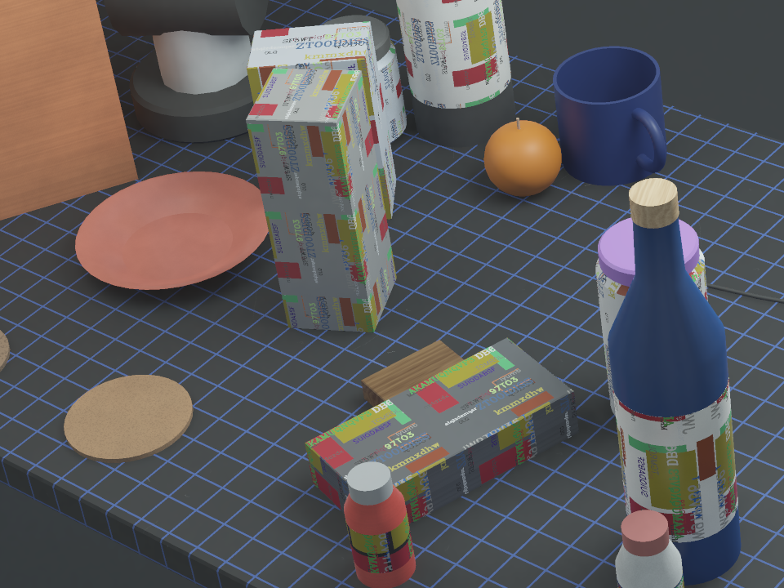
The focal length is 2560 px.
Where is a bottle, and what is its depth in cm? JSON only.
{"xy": [648, 554], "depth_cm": 163.3}
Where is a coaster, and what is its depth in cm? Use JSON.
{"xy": [128, 418], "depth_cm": 195.8}
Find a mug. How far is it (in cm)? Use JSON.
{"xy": [610, 115], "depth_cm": 208.0}
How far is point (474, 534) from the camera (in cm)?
180.6
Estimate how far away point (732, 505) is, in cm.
171.8
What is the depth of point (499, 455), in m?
1.84
